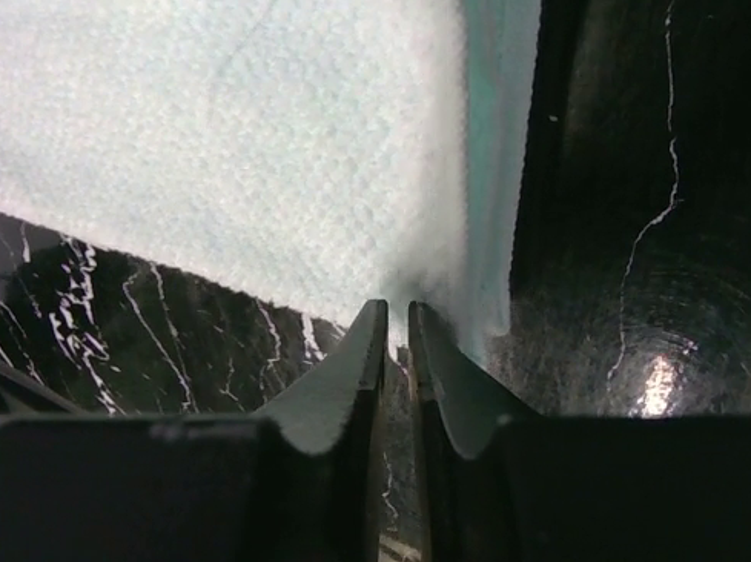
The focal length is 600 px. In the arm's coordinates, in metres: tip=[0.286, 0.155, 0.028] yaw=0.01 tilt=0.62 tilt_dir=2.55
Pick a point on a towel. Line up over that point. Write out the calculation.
Towel: pixel (246, 76)
Where the gripper would land: (396, 315)
Gap right in the image ≈ -0.039 m
Gap up in the image ≈ 0.054 m
Image right, in the arm's axes = (cos(yaw), sin(yaw)) = (cos(0.01), sin(0.01)) = (1.000, 0.010)
Image up, in the arm's axes = (-sin(yaw), cos(yaw)) = (-0.010, 1.000)
Move = gap right × image right + gap up × image up = -0.039 × (1.000, 0.010) + 0.054 × (-0.010, 1.000) = (-0.040, 0.054) m
Goal = tip + move = (0.286, 0.155) + (-0.040, 0.054) = (0.246, 0.209) m
Distance to move = √((-0.040)² + 0.054²) = 0.067 m
Lined up before the move (within 0.02 m)? 0.067 ≥ 0.02, so no
